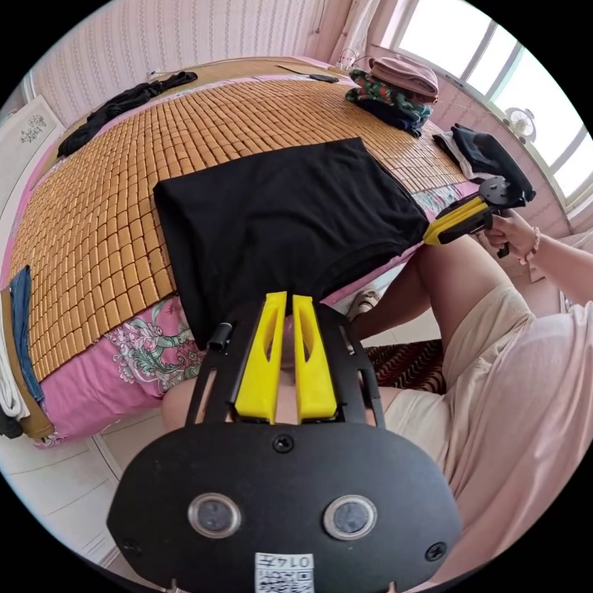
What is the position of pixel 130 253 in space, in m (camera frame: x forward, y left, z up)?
(0.329, 0.378, 0.097)

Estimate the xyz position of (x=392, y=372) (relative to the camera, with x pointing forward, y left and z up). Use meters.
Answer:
(0.565, -0.321, -0.252)

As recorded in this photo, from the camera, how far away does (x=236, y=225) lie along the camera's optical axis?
0.358 m

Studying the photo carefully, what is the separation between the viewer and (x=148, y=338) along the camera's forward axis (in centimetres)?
30.2

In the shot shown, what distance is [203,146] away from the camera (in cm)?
45.3

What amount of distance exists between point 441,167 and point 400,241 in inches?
28.16

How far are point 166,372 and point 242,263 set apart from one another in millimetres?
264

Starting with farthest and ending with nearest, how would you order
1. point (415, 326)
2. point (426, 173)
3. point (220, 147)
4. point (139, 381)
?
point (415, 326) > point (426, 173) > point (220, 147) > point (139, 381)

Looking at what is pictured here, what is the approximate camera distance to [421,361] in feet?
1.595

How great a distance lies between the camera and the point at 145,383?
289mm

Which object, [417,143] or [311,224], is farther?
[417,143]

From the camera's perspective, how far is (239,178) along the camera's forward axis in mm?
408

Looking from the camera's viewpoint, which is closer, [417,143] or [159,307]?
[159,307]

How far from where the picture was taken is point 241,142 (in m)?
0.476

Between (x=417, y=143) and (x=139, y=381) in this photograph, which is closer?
(x=139, y=381)

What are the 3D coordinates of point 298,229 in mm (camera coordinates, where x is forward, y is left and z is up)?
(391, -4, 141)

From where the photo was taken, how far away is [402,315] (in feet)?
2.551

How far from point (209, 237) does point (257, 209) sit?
0.122 meters

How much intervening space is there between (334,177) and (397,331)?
3.586 feet

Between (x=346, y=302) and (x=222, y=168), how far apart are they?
97.7 centimetres

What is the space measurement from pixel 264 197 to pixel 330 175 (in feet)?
0.667

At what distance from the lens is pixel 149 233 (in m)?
0.346

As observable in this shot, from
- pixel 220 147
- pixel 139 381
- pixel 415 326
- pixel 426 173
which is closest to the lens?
pixel 139 381
